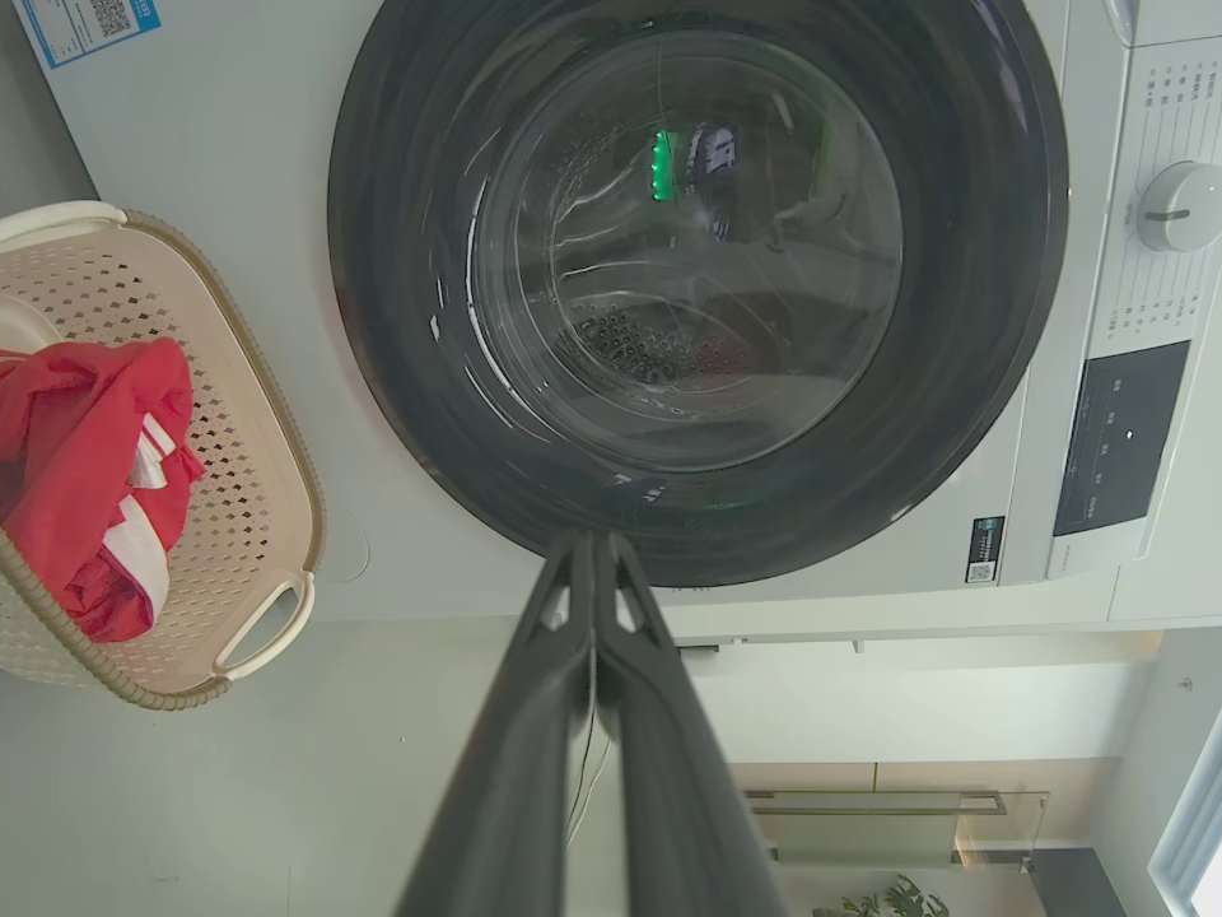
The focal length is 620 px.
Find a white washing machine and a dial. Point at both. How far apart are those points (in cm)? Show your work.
White washing machine: at (717, 275), depth ≈ 47.0 cm
Dial: at (1192, 195), depth ≈ 35.0 cm
Difference in the image plane ≈ 26.1 cm
Depth difference = 47.0 − 35.0 = 12.0 cm
Straight-line distance = √(difference in the image plane² + depth difference²) = √(26.1² + 12.0²) = 28.7 cm
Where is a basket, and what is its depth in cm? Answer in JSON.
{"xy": [88, 263], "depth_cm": 38.3}
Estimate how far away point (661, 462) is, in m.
0.513
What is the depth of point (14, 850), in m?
0.392
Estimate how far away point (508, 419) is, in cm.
48.1
